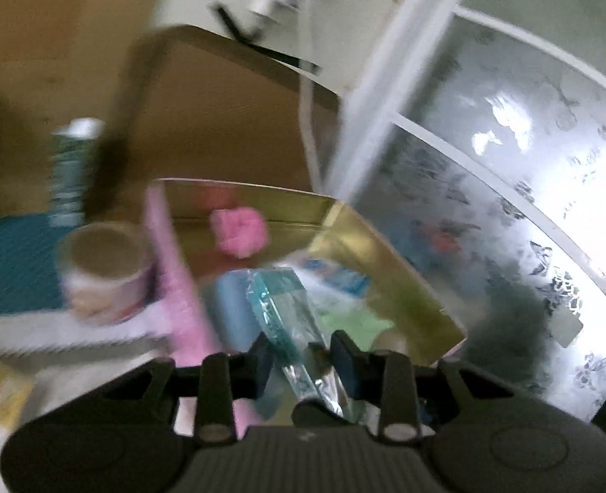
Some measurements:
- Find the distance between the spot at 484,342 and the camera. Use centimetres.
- 45.4 centimetres from the camera.
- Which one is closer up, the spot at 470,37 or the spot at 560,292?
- The spot at 560,292 is closer.
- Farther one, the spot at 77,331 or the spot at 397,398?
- Looks like the spot at 77,331.
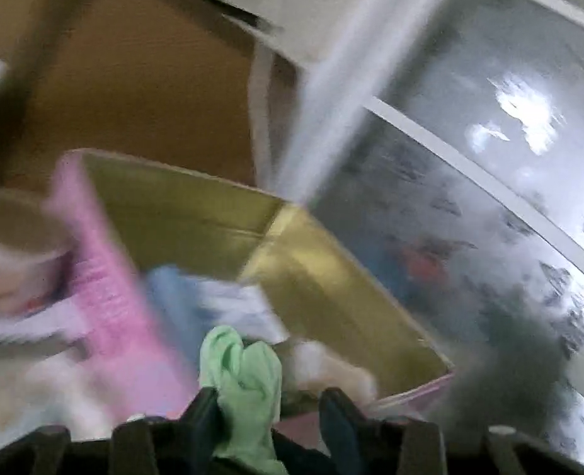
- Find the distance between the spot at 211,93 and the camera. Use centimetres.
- 53.1 centimetres from the camera.
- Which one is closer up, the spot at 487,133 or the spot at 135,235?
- The spot at 135,235 is closer.
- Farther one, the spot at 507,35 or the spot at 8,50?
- Looks like the spot at 507,35.
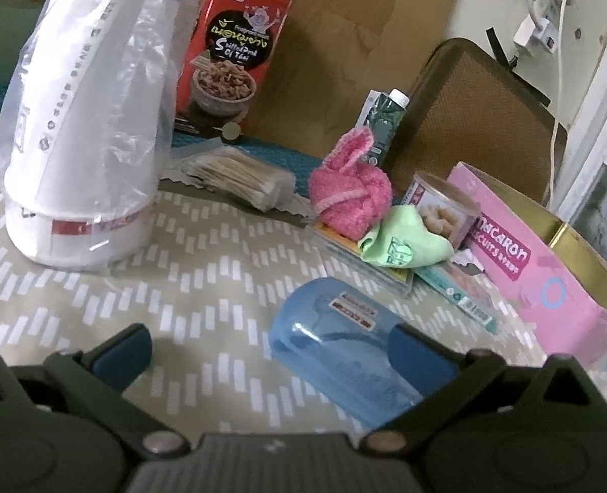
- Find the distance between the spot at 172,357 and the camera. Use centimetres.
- 14.5 centimetres from the camera.
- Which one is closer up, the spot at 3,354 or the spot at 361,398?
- The spot at 3,354 is closer.
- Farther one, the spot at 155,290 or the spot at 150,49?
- Looks like the spot at 155,290.
